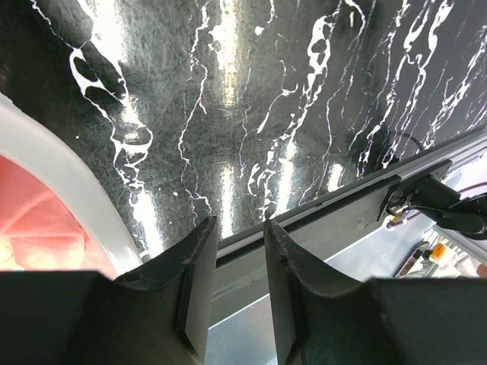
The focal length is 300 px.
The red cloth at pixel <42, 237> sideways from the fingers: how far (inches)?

Estimate: 3.7 inches to the left.

